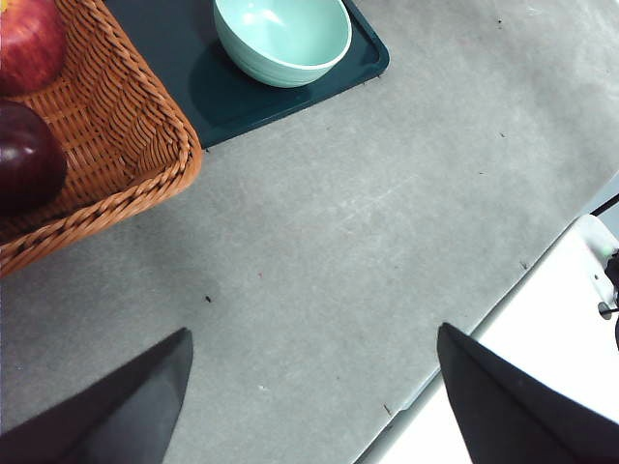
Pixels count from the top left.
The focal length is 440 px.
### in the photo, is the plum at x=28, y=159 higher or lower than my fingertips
Higher

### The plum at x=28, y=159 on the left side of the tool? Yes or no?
Yes

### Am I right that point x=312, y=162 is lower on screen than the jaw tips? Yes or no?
No

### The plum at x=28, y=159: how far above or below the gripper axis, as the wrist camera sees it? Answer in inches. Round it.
1 in up

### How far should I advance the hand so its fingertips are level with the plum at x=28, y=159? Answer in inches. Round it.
5 in

